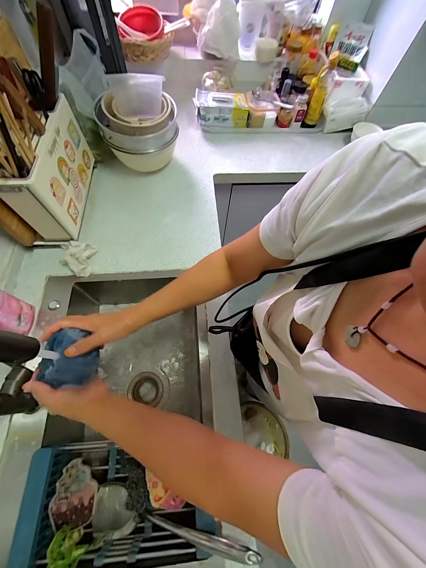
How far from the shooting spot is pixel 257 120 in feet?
3.120

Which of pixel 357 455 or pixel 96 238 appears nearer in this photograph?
pixel 357 455

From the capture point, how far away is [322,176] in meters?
0.227

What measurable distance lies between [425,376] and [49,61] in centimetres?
86.7

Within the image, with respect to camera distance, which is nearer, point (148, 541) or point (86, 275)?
point (148, 541)

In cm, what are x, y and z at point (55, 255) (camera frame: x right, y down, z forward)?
(-47.6, -8.7, 67.2)

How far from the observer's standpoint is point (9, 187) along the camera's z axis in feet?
1.565

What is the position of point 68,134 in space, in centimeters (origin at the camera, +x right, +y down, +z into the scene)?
(-40.7, -42.1, 62.6)

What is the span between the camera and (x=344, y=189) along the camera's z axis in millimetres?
209

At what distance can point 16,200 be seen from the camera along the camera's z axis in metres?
0.511

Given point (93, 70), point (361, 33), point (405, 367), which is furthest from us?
point (361, 33)

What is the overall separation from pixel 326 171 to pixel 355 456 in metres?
0.257

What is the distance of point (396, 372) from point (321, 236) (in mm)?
137

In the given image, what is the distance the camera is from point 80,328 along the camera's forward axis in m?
0.370

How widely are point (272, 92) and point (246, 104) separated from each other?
170mm

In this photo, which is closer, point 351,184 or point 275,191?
point 351,184

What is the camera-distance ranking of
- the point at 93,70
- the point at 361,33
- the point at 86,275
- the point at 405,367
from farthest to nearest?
the point at 361,33
the point at 93,70
the point at 86,275
the point at 405,367

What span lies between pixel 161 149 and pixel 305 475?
2.876 feet

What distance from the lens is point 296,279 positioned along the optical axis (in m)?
0.295

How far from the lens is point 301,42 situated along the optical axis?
994mm

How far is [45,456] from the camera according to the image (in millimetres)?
485

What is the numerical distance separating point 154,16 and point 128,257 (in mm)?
1059

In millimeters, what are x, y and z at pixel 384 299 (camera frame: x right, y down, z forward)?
(142, 13, 185)
